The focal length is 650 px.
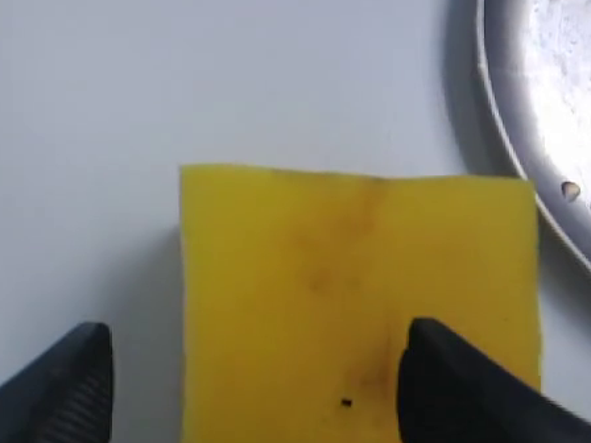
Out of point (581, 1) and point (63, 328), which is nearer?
point (63, 328)

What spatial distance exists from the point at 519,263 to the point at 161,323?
120 mm

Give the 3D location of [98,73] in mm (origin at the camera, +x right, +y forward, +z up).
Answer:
(-76, 248, 58)

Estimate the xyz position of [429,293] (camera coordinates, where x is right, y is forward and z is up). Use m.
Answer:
(0.036, 0.181, -0.020)

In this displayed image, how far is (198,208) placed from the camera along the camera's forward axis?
0.580ft

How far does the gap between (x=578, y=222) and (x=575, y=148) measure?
3.0cm

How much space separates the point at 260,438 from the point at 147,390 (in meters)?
0.072

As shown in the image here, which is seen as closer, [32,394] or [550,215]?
[32,394]

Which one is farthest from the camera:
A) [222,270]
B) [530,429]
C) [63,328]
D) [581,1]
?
[581,1]

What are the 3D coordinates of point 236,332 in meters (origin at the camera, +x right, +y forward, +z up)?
(-0.015, 0.170, -0.029)

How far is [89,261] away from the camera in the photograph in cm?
23.0

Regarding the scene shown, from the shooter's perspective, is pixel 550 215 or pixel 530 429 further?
pixel 550 215

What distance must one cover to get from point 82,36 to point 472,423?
216 mm

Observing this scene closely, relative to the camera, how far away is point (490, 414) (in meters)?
0.090

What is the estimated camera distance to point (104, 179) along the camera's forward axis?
9.37 inches

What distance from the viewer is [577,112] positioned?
26.8 centimetres

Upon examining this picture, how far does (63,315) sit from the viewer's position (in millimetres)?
224

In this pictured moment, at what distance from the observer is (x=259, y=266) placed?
0.574 feet

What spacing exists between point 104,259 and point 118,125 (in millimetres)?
52

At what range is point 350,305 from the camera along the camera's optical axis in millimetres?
176

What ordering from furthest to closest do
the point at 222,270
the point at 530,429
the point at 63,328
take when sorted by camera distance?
1. the point at 63,328
2. the point at 222,270
3. the point at 530,429

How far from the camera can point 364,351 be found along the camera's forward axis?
174mm

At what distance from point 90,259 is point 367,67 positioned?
132 millimetres
